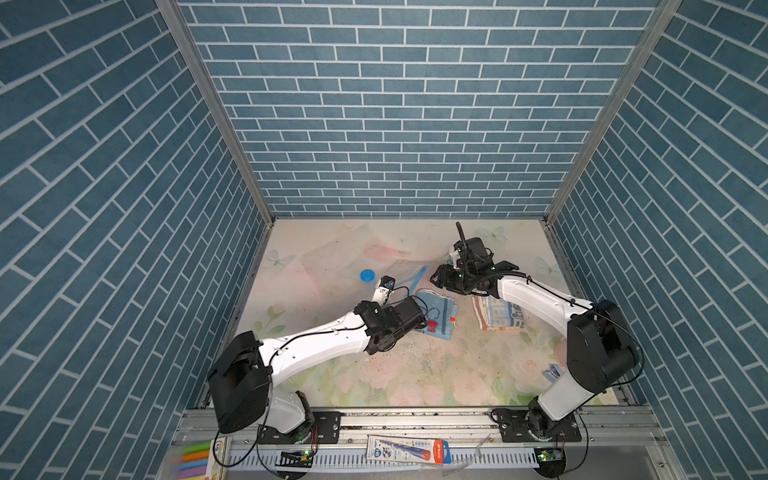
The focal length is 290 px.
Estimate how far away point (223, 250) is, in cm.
95.9
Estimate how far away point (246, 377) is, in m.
0.409
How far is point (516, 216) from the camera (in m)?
1.277
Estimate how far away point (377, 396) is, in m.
0.807
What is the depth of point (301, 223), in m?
1.228
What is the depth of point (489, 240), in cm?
117.2
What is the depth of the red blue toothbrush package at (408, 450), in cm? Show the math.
Real size ≈ 20.4 cm
Edges: (366, 447), (449, 453)
Size in the image = √((449 − 366)² + (453 − 447)²) = 83 px
Depth = focal length × real size / size in the image = 290 × 20.4 / 83 = 71.3 cm
